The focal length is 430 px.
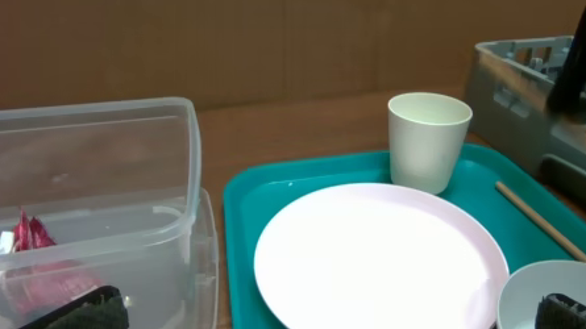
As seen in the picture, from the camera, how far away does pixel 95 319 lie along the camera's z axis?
8.7cm

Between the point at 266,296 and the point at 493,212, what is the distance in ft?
0.769

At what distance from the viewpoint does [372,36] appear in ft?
2.037

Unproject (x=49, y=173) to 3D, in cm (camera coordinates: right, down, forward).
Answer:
(-20.9, 0.7, 38.8)

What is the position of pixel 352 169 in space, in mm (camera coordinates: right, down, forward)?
(64, 5, 456)

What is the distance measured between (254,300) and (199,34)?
37.9cm

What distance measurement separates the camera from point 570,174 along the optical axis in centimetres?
40.5

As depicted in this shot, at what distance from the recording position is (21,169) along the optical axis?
38.2 centimetres

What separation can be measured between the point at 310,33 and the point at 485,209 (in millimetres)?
343

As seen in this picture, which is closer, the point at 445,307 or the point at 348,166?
the point at 445,307

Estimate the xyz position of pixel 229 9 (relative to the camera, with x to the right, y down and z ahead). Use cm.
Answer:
(-8.0, -20.0, 55.8)

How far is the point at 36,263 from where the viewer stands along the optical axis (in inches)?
8.29

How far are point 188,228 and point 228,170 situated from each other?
0.247 m

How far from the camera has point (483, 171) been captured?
45.2cm

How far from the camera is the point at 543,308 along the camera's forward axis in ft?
0.292

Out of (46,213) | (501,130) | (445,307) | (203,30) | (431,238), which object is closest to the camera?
(445,307)

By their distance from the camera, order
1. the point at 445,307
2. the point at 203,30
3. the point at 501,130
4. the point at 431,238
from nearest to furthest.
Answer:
the point at 445,307
the point at 431,238
the point at 501,130
the point at 203,30

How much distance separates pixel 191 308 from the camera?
0.268 m

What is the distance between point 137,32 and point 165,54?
41 millimetres

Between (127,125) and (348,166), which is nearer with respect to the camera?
(127,125)

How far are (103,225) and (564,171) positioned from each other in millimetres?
447

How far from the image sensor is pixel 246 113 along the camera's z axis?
60.2cm

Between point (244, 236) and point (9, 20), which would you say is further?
point (9, 20)
